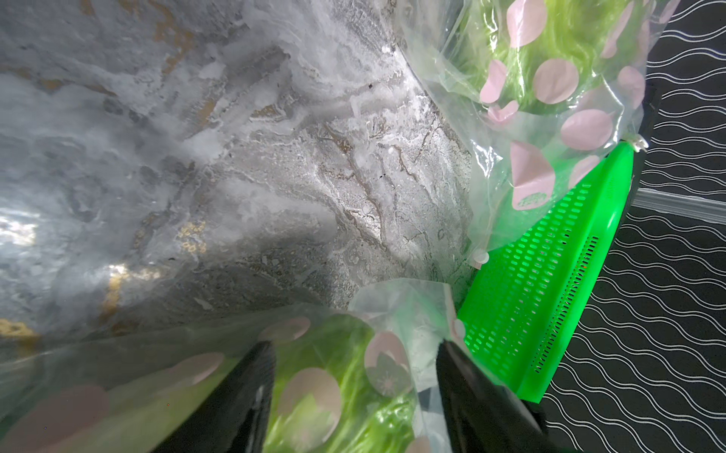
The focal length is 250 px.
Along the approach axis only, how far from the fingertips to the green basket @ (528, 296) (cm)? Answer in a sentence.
Along the gripper's pointing direction, the green basket @ (528, 296) lies ahead of the fingertips by 15.2 centimetres.
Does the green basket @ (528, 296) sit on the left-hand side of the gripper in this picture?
No.
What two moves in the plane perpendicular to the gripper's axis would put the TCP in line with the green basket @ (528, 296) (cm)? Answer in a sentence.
It's 19.1 centimetres right and 11.8 centimetres down in the gripper's frame.
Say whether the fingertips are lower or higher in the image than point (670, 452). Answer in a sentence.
The fingertips are higher in the image.
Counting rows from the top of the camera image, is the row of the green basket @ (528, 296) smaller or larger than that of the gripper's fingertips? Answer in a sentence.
The row number is smaller for the green basket @ (528, 296).
